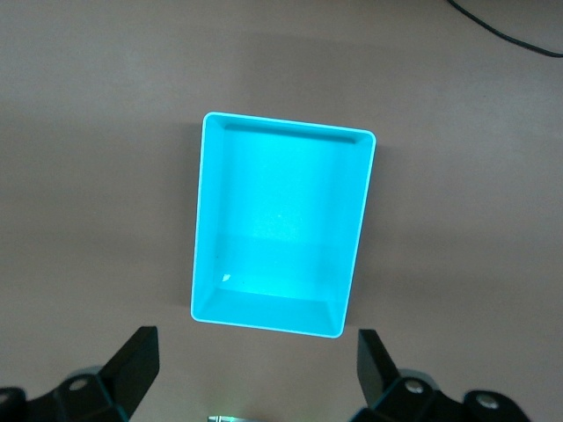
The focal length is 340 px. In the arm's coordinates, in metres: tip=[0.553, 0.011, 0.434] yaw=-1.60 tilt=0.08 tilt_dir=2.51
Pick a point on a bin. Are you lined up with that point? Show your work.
Bin: pixel (281, 233)
Where the gripper would land: (286, 200)
Offset right in the image ≈ -0.009 m
Offset up in the image ≈ -0.058 m
Image right, in the arm's axes = (cos(yaw), sin(yaw)) = (cos(-1.60), sin(-1.60)) = (-0.029, -1.000)
Image up, in the arm's axes = (-sin(yaw), cos(yaw)) = (1.000, -0.029)
Move = offset right · image right + offset up · image up = -0.009 · (-0.029, -1.000) + (-0.058) · (1.000, -0.029) = (-0.058, 0.011) m
New position = tip + move = (0.553, 0.011) + (-0.058, 0.011) = (0.495, 0.022) m
Distance to move = √((-0.058)² + 0.011²) = 0.059 m
Lined up (within 0.02 m)? 0.059 ≥ 0.02, so no
